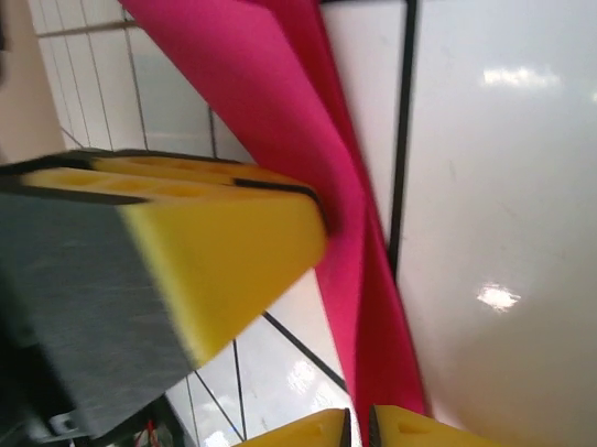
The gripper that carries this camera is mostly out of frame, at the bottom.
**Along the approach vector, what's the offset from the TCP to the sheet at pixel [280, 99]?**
0.043 m

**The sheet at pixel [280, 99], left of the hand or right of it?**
left

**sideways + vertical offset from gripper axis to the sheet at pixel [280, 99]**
left by 0.019 m / up by 0.062 m

